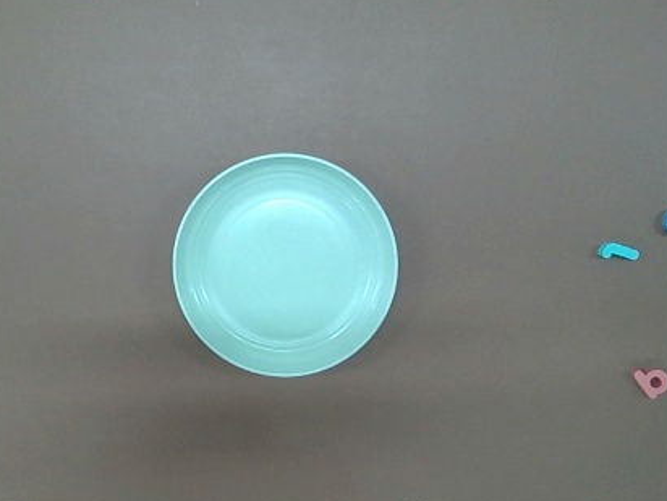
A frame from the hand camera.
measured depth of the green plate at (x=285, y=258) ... 0.570 m
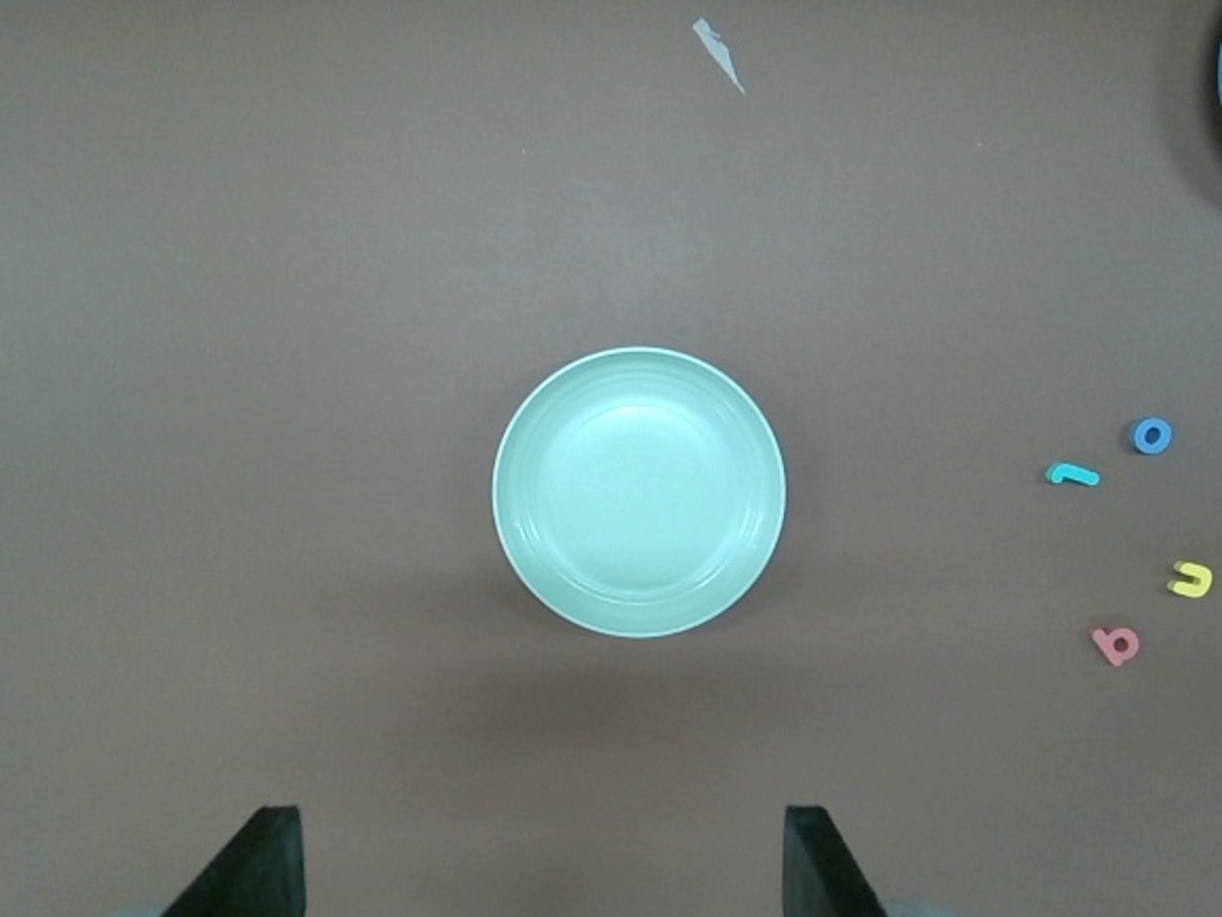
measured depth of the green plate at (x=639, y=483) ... 0.570 m
